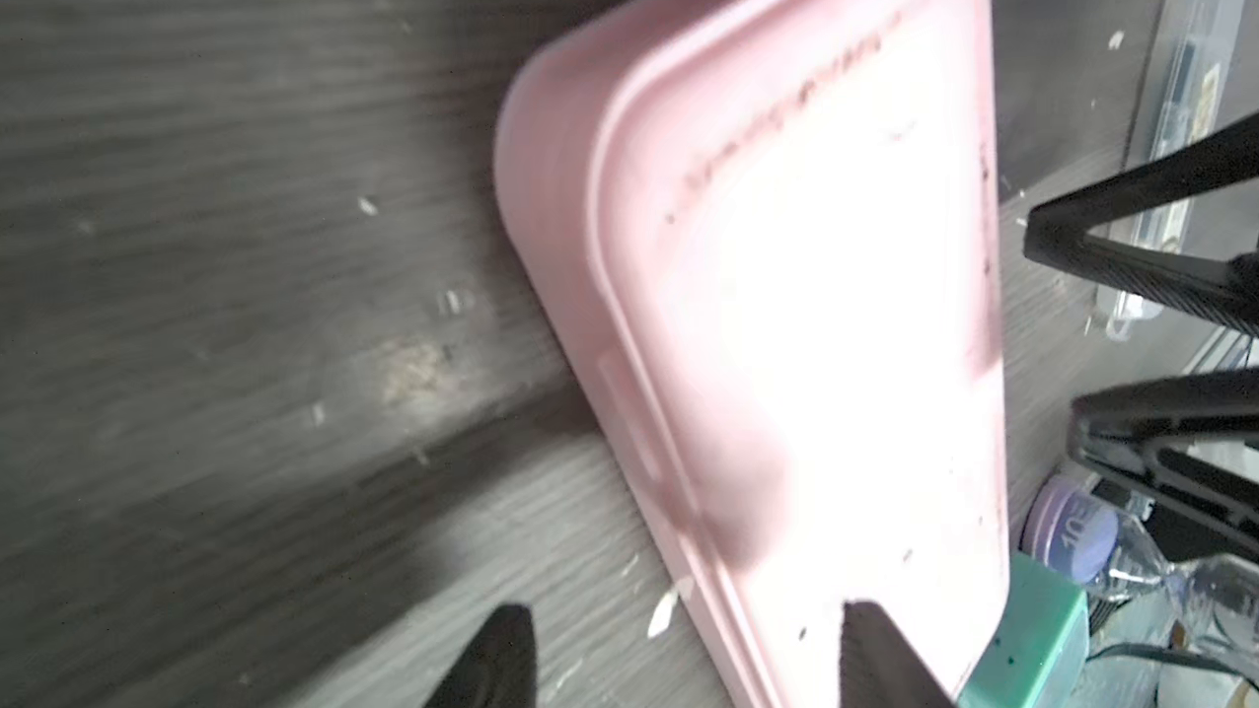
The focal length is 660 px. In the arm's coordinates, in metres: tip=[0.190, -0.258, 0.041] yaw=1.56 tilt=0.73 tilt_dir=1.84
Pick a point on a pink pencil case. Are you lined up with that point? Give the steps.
Pink pencil case: at (746, 169)
Spot straight below the gripper: (560, 547)
Error right in the image ~ 0.011 m
Error up in the image ~ 0.063 m
Image right, in the arm's axes = (cos(yaw), sin(yaw)) = (cos(1.56), sin(1.56)) = (0.011, 1.000)
Image up, in the arm's axes = (-sin(yaw), cos(yaw)) = (-1.000, 0.011)
Move = error right * image right + error up * image up = 0.011 * (0.011, 1.000) + 0.063 * (-1.000, 0.011) = (-0.063, 0.012) m
Goal = tip + move = (0.190, -0.258) + (-0.063, 0.012) = (0.127, -0.246) m
Length of the move = sqrt((-0.063)**2 + 0.012**2) = 0.064 m
Lined up (within 0.02 m)? 0.064 >= 0.02, so no
